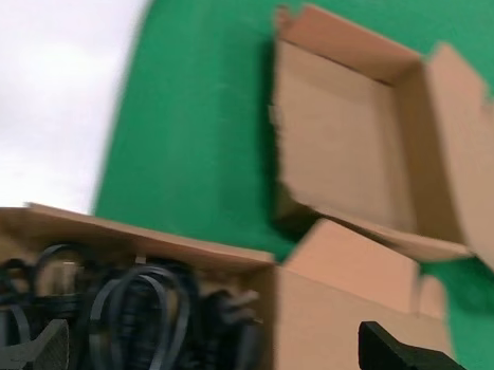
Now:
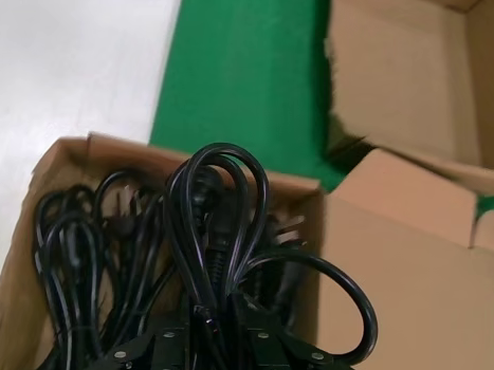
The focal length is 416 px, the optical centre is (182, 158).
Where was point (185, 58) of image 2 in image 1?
[133, 121]
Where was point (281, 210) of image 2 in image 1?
[232, 283]
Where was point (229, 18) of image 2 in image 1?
[177, 82]
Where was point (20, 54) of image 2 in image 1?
out of view
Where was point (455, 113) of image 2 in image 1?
[390, 180]
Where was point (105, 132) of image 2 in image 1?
[45, 202]
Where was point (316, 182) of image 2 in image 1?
[268, 254]
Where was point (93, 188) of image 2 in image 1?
[30, 264]
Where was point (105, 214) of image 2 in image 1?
[41, 292]
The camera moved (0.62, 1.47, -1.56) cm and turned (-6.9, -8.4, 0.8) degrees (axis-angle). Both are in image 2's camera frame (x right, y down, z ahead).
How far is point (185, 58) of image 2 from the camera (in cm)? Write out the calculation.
Match in image 1: (133, 121)
Lens distortion: small
With the camera's turn undone = (133, 121) rotated by (6.9, 8.4, -0.8) degrees = (193, 70)
Parallax in y = 70 - 58 = 12 px
Pixels from centre = 70 - 158 = -88 px
Depth = (focal length × move down - pixels from centre × move ahead) / parallax = (416 × 1.47 - (-88) × (-1.56)) / 12 = (611.52 - 137.28) / 12 = 474.24 / 12 = 39.5 cm
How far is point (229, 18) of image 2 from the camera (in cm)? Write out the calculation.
Match in image 1: (177, 82)
Lens distortion: small
With the camera's turn undone = (177, 82) rotated by (6.9, 8.4, -0.8) degrees = (238, 27)
Parallax in x = 238 - 229 = 9 px, too small to triangulate
Depth by eye ≈ 41.8 cm
